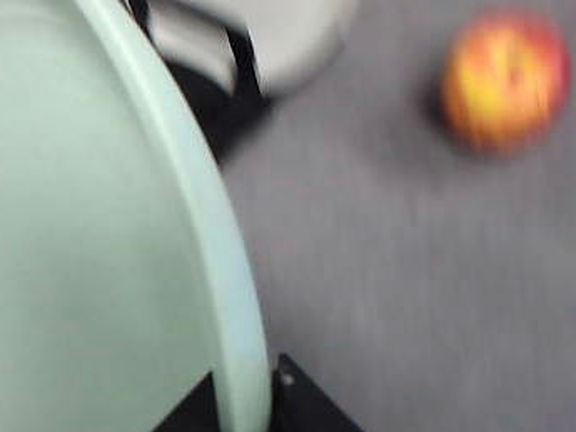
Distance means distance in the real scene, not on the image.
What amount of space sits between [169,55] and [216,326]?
1.426ft

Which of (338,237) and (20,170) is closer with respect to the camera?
(20,170)

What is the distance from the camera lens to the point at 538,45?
431mm

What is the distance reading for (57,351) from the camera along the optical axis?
177 mm

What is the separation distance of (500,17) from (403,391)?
0.875 feet

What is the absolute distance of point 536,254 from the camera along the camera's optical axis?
433 millimetres

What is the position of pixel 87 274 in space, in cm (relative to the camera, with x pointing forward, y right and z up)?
(16.6, -4.4, -1.3)

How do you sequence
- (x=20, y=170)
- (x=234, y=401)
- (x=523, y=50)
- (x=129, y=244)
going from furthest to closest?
(x=523, y=50)
(x=20, y=170)
(x=129, y=244)
(x=234, y=401)

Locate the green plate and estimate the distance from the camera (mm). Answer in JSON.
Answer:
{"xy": [12, 261], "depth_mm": 185}

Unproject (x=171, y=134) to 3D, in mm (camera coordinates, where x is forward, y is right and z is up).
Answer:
(106, -16, 12)

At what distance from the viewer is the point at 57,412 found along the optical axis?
0.584 feet

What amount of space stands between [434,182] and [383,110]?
64mm

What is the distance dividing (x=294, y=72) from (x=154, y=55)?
14.16 inches

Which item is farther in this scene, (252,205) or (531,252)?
(252,205)

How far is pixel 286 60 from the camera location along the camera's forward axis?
0.472 m

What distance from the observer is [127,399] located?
0.160m

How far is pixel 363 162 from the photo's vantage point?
0.479 m

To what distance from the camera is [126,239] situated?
0.505 ft
